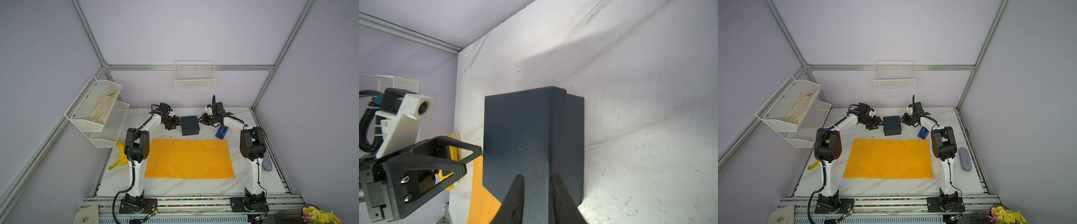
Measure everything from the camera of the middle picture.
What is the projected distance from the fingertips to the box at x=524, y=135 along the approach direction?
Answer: 44mm
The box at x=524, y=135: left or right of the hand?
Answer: left
